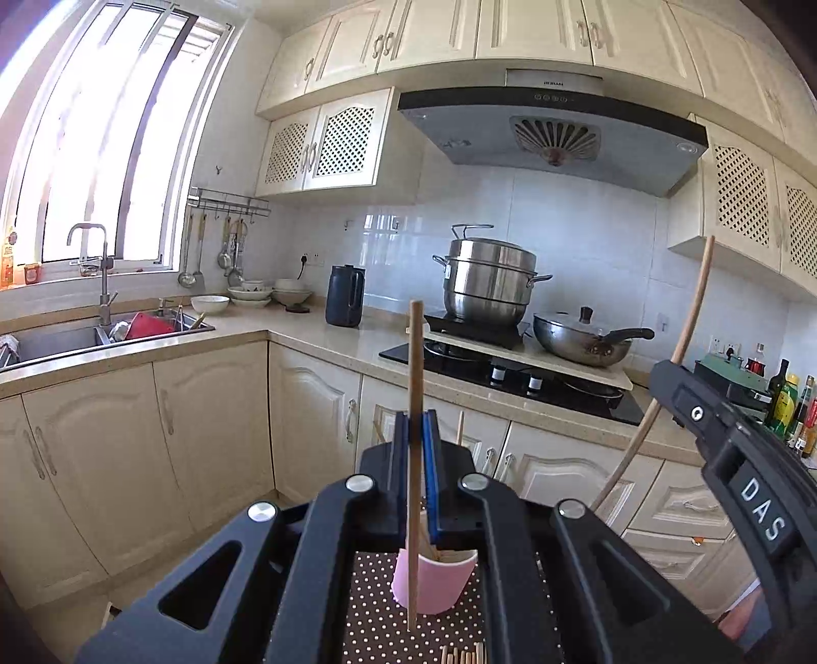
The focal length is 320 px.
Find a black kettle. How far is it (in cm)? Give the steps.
Position in the image: (344, 298)
Edges: (327, 294), (362, 296)
Apparent span = √((362 − 327)² + (296 − 294)²) = 35 px
Real span ≈ 13.8 cm
Distance from the camera = focal length × real span / apparent span = 320 × 13.8 / 35 = 126.2 cm
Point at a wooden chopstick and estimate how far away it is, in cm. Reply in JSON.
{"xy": [415, 508], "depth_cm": 10.9}
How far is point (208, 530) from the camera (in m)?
0.847
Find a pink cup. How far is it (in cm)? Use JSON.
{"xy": [440, 582], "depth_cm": 23.8}
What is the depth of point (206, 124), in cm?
95.4
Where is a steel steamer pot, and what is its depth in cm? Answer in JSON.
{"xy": [489, 280], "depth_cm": 86.1}
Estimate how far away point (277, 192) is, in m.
1.272
